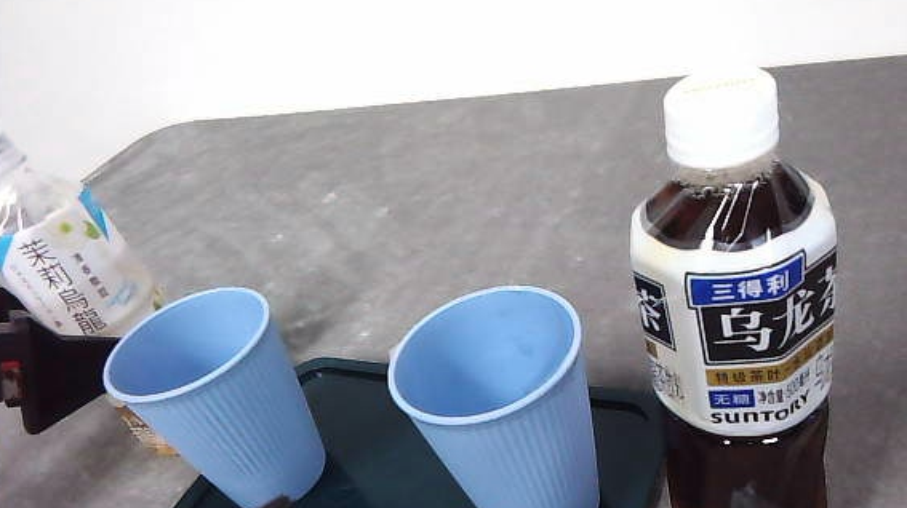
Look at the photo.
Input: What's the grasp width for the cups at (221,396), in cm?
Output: About 7.2 centimeters across.
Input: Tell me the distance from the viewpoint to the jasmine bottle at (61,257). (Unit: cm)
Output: I'd estimate 35.4 centimeters.
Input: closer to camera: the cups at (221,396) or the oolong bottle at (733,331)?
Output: I'd say the oolong bottle.
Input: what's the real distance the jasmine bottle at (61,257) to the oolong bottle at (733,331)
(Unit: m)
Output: 0.320 meters
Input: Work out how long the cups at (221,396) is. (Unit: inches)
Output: Probably 4.7 inches.
